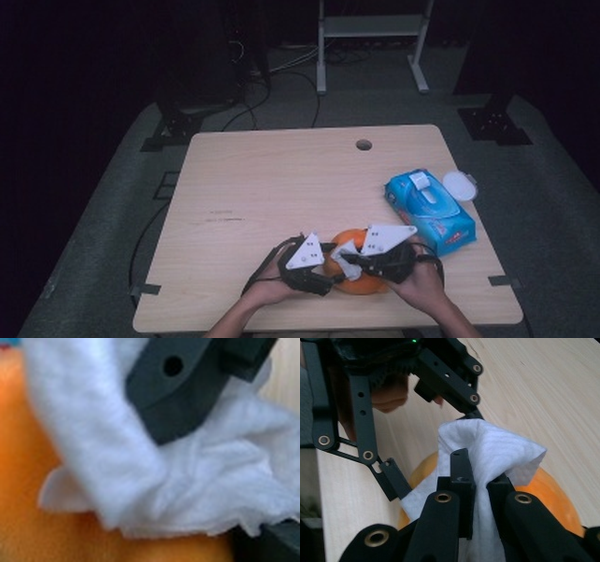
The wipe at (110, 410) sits 7 centimeters from the camera.
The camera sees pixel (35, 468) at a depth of 8 centimeters.
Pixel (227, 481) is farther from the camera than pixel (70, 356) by 2 centimeters.
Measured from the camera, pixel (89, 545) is 8 centimeters away.
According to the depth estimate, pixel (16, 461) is 8 centimeters from the camera.
